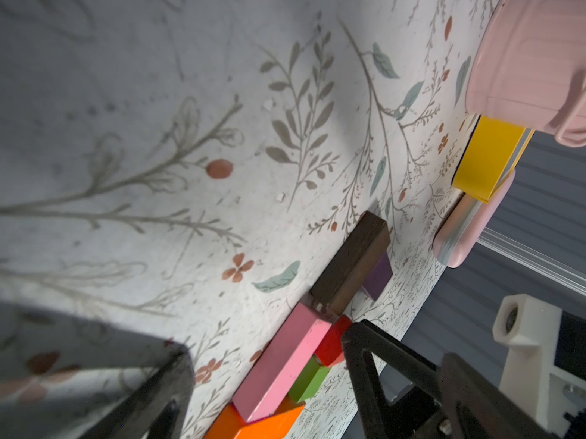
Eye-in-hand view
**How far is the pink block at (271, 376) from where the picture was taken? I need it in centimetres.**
About 13.5 cm from the camera.

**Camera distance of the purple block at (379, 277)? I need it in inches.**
Depth: 7.6 in.

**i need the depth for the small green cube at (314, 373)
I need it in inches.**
Depth: 7.1 in.

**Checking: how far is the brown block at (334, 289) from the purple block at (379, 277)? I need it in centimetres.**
That's roughly 6.3 cm.

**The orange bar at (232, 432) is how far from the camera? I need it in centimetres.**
About 12.8 cm from the camera.

